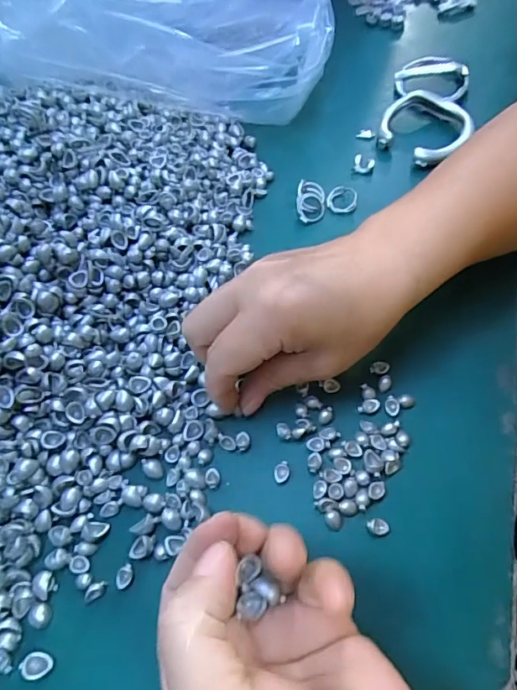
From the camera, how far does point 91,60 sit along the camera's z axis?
34.4cm

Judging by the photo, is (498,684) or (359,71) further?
(359,71)

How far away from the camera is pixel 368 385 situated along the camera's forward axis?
0.27 m

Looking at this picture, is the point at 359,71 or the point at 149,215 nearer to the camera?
the point at 149,215

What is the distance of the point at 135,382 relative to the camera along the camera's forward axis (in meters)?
0.27

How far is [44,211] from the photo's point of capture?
0.32 m

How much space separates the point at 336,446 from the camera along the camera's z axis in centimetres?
25.4

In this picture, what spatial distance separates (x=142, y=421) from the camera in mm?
266

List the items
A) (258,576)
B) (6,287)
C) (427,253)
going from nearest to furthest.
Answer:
(258,576) → (427,253) → (6,287)

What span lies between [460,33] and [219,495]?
1.490ft

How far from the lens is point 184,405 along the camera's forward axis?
273 mm

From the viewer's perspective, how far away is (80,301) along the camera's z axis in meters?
0.29

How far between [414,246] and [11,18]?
1.047 feet

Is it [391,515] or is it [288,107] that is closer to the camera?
[391,515]

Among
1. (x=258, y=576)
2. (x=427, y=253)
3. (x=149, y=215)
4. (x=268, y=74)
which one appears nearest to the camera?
(x=258, y=576)

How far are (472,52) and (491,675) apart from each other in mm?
462

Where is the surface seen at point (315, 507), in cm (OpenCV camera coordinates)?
(2.9, 8.2, 24.0)

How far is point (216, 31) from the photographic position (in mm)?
413

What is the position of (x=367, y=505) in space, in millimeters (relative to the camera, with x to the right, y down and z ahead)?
(54, 80, 235)

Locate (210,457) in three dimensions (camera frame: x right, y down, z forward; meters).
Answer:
(-0.026, 0.061, 0.257)

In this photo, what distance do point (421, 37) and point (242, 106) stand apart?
0.19m

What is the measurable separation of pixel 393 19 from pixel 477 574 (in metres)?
0.47
